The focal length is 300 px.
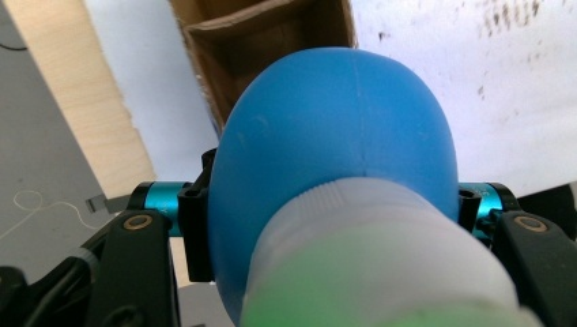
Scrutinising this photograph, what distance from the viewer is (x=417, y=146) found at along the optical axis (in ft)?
0.296

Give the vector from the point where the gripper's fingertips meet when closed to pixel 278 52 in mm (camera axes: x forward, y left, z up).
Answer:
(218, 21, 132)

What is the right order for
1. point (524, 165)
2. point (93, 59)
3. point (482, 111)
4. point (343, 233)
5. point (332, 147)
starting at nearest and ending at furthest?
1. point (343, 233)
2. point (332, 147)
3. point (93, 59)
4. point (482, 111)
5. point (524, 165)

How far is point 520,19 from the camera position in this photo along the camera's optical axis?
0.341 metres

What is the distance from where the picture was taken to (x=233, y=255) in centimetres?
9.0

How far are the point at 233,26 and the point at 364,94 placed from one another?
13.6 cm

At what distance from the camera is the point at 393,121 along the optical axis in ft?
0.292

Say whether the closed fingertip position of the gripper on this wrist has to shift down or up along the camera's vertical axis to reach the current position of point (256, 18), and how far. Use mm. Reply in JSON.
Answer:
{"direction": "up", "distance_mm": 103}

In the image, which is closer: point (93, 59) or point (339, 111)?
point (339, 111)

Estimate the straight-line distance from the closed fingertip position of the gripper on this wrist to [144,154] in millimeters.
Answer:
310

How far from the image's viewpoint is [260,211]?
87 mm

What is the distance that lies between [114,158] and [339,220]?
370 mm

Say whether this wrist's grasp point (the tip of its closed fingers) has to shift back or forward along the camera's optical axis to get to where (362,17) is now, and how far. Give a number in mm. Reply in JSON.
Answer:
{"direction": "forward", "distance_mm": 215}

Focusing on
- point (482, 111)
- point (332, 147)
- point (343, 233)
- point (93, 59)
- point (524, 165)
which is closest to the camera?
point (343, 233)

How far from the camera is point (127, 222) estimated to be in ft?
0.271

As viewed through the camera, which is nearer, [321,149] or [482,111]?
[321,149]

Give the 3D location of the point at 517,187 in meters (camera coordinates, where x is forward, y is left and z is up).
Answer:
(0.404, -0.316, -0.033)

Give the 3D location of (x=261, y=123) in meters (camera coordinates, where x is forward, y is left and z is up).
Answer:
(0.089, 0.008, 0.012)

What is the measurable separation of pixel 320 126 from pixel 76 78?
360 mm

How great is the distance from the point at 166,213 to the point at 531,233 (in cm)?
10.7

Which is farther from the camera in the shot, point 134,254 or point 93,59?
point 93,59

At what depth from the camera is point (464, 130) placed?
0.375 meters

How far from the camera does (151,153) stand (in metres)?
0.361

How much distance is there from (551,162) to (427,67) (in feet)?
0.742

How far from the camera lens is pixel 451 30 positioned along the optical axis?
1.114 feet

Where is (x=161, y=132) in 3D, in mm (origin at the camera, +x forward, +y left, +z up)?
(355, 153, 37)
